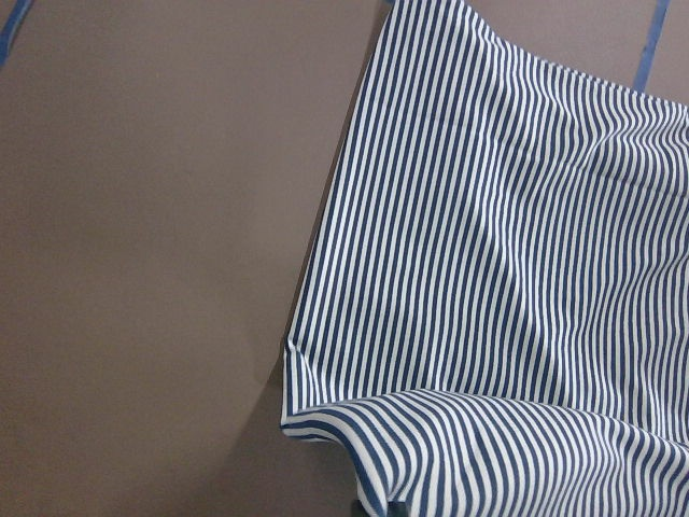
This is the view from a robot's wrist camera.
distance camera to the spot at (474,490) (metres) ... 0.218
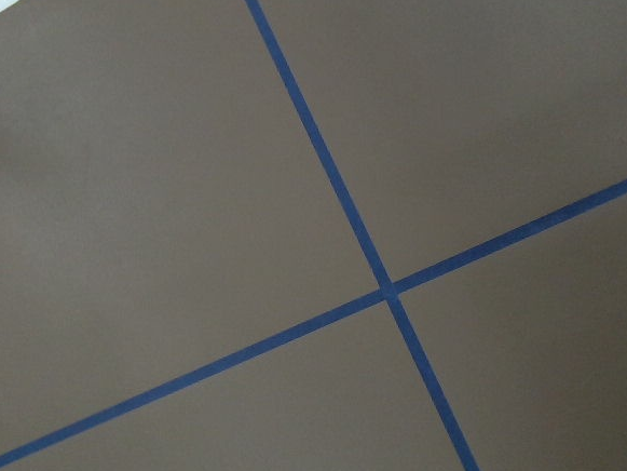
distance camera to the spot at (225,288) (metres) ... 0.421
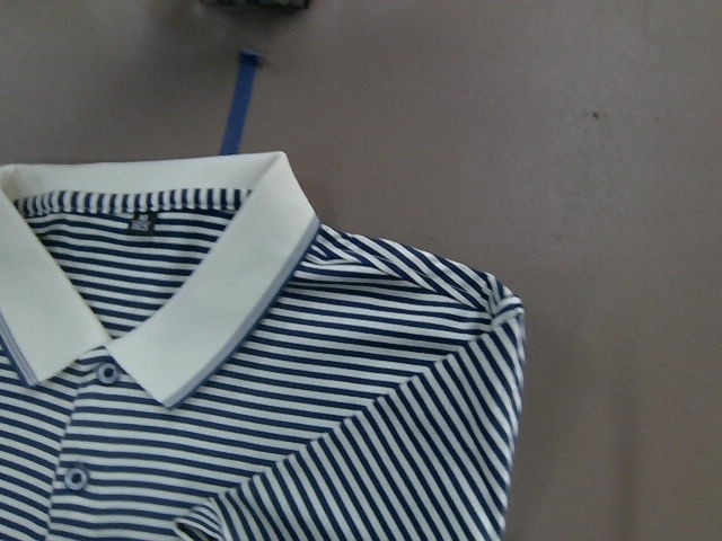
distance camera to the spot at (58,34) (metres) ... 0.300
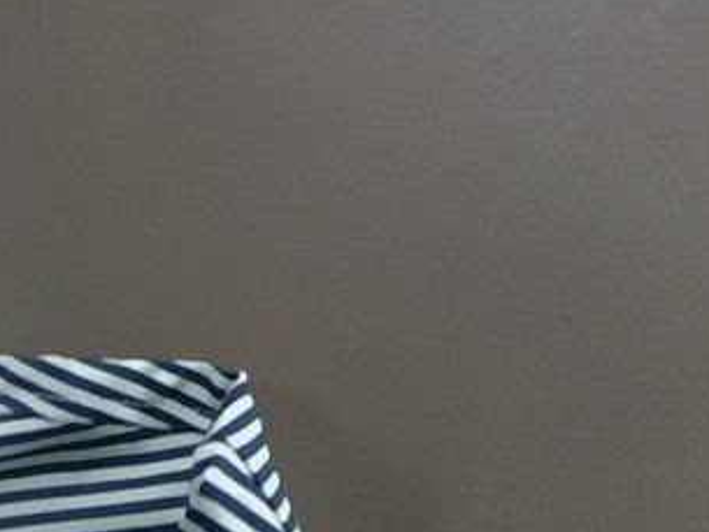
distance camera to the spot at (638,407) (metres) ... 0.265
